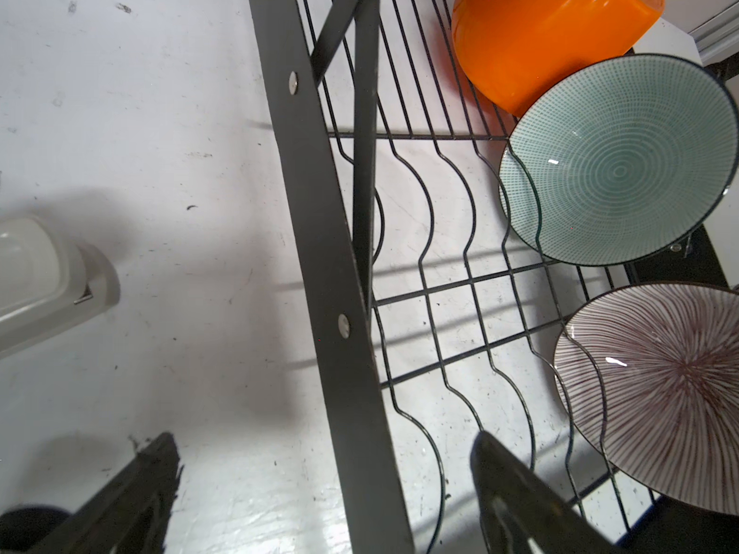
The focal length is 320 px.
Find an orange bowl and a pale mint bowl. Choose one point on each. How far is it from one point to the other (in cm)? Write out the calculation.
Orange bowl: pixel (526, 35), depth ≈ 20.0 cm
Pale mint bowl: pixel (626, 144), depth ≈ 19.3 cm
Gap across the image ≈ 8.7 cm
Depth gap = 20.0 - 19.3 = 0.7 cm
Straight-line distance = √(gap across the image² + depth gap²) = √(8.7² + 0.7²) = 8.7 cm
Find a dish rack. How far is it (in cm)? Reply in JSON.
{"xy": [442, 308], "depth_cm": 19.7}
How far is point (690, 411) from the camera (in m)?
0.196
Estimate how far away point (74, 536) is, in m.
0.060
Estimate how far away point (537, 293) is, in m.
0.236
